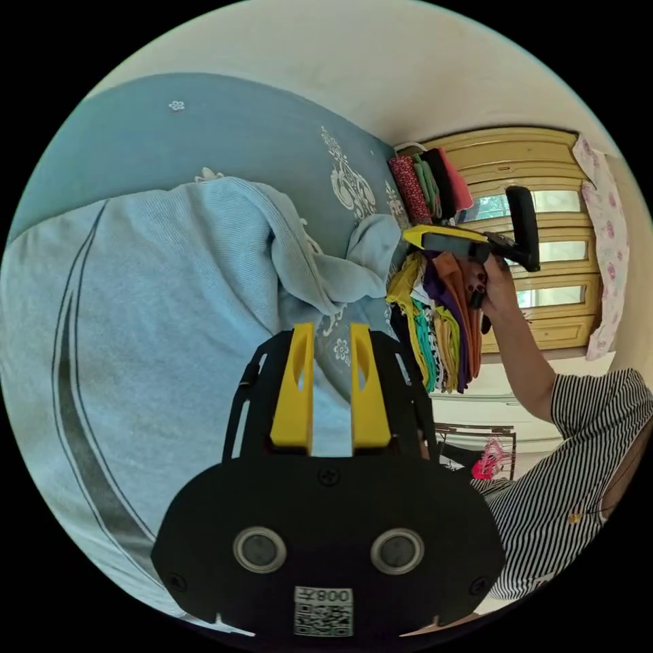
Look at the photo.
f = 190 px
Say how far point 183,358 is from point 366,237.
A: 21.1 cm
B: 48.1 cm
C: 13.9 cm
D: 31.8 cm
Answer: D
Say how far point 405,320 is from point 343,375.
A: 23.6 cm
B: 48.0 cm
C: 5.7 cm
D: 11.6 cm
Answer: A
Say how far point 222,242 is from point 465,462.
A: 111.1 cm
B: 334.2 cm
C: 231.5 cm
D: 160.4 cm
Answer: B
At what distance from the camera does point 234,367 appear?
A: 30.3 cm
B: 14.2 cm
C: 3.2 cm
D: 6.7 cm
Answer: B
what depth is point 343,375 at
A: 9.8 cm
B: 13.8 cm
C: 27.4 cm
D: 19.4 cm
Answer: C
Judging by depth only, is point 366,237 nearer to the viewer than point 465,462?
A: No
B: Yes
Answer: B
